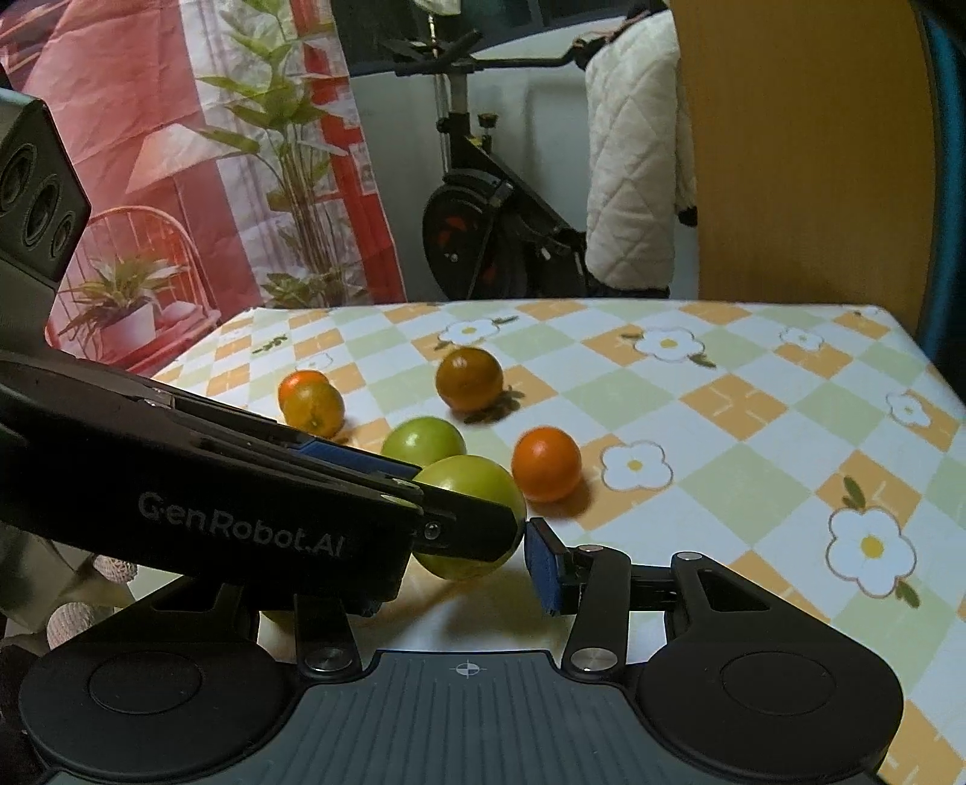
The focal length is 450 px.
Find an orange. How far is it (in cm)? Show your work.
Pixel: (544, 464)
Edges: (546, 426), (546, 502)
Apparent span = 502 − 426 = 76 px
Real span ≈ 3.7 cm
Depth = focal length × real span / apparent span = 450 × 3.7 / 76 = 21.9 cm
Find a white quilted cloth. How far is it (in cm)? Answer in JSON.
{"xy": [642, 148], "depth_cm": 56.6}
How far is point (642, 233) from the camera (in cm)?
65.7
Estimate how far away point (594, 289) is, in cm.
101.1
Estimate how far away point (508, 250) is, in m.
1.184
